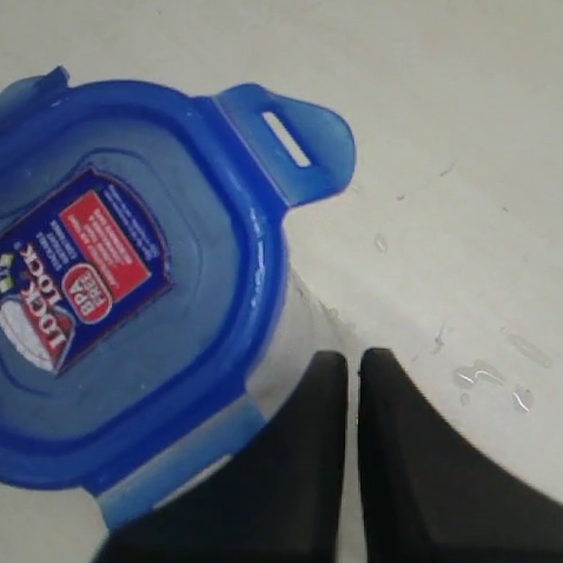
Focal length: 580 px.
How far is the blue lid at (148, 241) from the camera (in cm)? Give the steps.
Physical size ≈ 8.1 cm
Edge pixels: (129, 471), (162, 87)
Apparent size = √((162 − 129)² + (471 − 87)²) = 385 px
Distance = focal length × physical size ÷ apparent size = 580 × 8.1 ÷ 385 = 12.2 cm
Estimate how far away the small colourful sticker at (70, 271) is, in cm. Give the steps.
Physical size ≈ 4.1 cm
Edge pixels: (1, 326), (147, 211)
Apparent size = √((147 − 1)² + (326 − 211)²) = 186 px
Distance = focal length × physical size ÷ apparent size = 580 × 4.1 ÷ 186 = 12.8 cm
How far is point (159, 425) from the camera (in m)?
0.116
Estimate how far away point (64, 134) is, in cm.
13.1
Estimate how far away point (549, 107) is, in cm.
30.7
